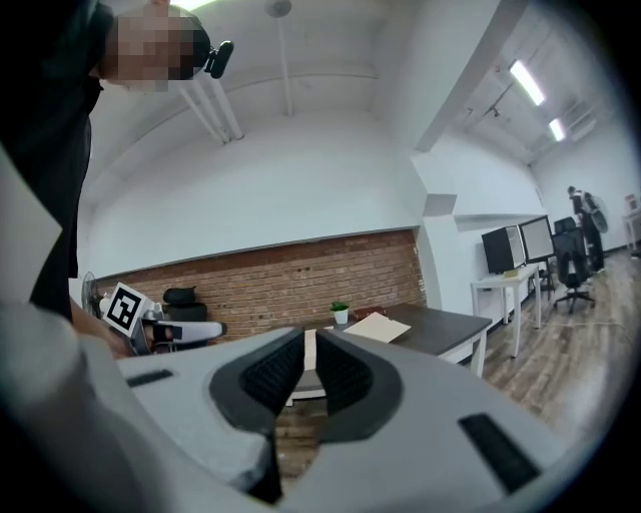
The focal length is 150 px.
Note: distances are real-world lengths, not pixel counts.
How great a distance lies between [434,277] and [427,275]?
0.284 feet

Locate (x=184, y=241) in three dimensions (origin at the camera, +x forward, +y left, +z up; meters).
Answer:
(1.185, 1.252, 0.149)

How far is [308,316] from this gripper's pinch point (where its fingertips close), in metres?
1.199

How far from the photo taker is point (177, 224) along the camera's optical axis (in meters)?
1.212

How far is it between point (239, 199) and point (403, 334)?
61.34 inches

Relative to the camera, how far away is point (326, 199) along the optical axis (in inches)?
48.95

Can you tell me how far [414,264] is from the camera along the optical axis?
1.292 m

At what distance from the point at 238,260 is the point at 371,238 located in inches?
48.08

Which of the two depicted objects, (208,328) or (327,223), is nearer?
(208,328)

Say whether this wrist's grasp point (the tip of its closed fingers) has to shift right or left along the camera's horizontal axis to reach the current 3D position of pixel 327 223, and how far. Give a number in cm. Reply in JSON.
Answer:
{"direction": "right", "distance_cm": 10.1}

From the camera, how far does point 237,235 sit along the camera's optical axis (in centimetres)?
119.3

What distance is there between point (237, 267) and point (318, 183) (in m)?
1.044

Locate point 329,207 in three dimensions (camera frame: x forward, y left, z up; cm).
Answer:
(123.3, -11.4, 41.6)

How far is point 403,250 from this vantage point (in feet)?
4.309

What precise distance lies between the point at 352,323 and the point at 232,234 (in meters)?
1.183

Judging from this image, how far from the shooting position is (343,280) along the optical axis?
127.3 centimetres

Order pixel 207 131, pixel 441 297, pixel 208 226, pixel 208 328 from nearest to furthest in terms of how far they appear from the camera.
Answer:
pixel 208 328 < pixel 441 297 < pixel 208 226 < pixel 207 131

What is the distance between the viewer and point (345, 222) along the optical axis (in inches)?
47.76

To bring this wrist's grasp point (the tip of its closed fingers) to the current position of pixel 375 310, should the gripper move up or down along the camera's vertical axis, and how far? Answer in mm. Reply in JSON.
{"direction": "down", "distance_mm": 348}

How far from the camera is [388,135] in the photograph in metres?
1.398

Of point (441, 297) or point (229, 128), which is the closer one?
point (441, 297)

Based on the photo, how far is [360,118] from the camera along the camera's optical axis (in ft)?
4.726

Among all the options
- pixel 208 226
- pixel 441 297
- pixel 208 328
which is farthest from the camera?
pixel 208 226

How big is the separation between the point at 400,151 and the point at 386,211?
2.243ft

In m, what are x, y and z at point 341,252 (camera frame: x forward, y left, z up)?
(1.311, -0.224, 0.039)

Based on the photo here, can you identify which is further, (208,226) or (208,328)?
(208,226)

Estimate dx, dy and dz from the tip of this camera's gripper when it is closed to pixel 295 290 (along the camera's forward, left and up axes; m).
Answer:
(1.152, 0.157, -0.224)
